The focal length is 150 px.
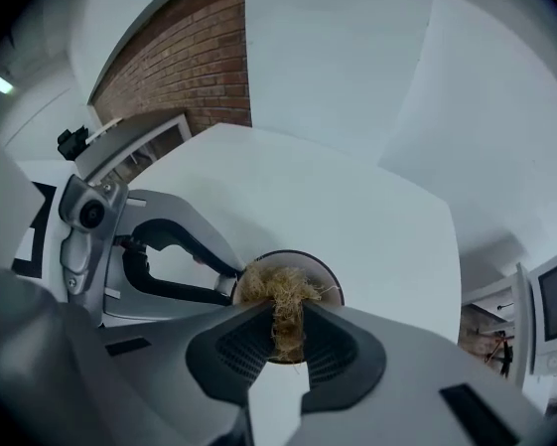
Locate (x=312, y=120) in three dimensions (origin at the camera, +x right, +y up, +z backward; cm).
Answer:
(8.6, 27.2, -34.6)

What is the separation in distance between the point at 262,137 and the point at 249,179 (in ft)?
0.617

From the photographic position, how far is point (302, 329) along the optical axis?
0.097 m

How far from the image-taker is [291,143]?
0.376m

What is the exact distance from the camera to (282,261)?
11.1 centimetres

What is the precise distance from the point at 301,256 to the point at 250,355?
75mm

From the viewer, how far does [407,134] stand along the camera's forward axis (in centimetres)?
25.3

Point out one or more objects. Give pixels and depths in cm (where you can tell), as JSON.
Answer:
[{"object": "cup", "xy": [319, 266]}, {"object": "straw-coloured fibre scrubber", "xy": [283, 292], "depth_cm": 10.0}]

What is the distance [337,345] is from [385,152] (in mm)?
419

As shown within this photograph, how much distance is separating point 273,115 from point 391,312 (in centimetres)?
52.7

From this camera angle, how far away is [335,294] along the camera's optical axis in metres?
0.101

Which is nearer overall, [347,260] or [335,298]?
[335,298]

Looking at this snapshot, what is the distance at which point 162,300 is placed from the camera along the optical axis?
0.283 ft

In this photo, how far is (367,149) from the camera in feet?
1.066

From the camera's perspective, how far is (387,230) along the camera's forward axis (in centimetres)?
22.3

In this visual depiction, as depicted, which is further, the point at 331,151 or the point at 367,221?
the point at 331,151

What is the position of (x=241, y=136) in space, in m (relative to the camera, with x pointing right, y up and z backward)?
(-0.112, 0.256, -0.407)

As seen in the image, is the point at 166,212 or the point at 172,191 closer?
the point at 166,212
